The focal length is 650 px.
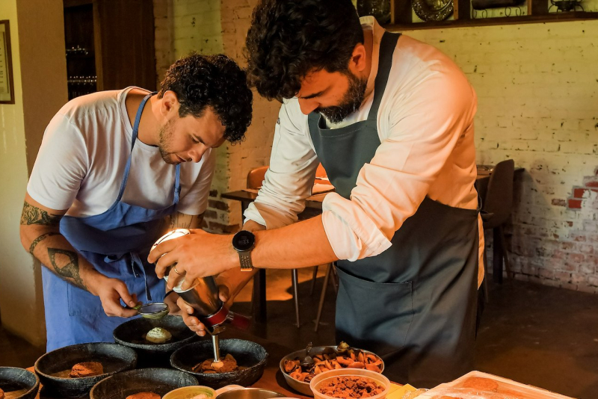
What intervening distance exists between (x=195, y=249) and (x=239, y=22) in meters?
3.68

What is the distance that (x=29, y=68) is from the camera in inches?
144

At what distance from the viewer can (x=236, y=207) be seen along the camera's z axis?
5.11 m

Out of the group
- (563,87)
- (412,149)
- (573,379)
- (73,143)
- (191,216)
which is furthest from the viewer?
(563,87)

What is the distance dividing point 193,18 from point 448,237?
12.5 feet

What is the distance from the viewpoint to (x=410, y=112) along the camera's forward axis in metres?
1.45

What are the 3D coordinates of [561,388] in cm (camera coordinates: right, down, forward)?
(131, 94, 326)

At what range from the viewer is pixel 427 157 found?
4.63ft

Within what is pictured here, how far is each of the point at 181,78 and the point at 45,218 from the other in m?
0.58

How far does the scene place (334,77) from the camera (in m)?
1.48

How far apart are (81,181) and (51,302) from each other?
424 millimetres

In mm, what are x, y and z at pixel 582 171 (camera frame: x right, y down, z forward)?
(2025, -200, 4664)

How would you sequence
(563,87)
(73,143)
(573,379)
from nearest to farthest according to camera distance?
(73,143) < (573,379) < (563,87)

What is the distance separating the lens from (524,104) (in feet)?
15.9

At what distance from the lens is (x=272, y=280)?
16.7 ft

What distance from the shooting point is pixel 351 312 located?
1.84m

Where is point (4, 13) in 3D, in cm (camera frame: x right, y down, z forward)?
(-162, -103, 360)

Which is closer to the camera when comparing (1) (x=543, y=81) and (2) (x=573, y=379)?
(2) (x=573, y=379)

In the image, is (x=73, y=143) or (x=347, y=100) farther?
(x=73, y=143)

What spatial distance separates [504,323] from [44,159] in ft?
10.6

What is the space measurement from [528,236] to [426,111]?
153 inches

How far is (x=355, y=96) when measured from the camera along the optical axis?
1.57 m

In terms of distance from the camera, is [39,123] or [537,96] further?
[537,96]
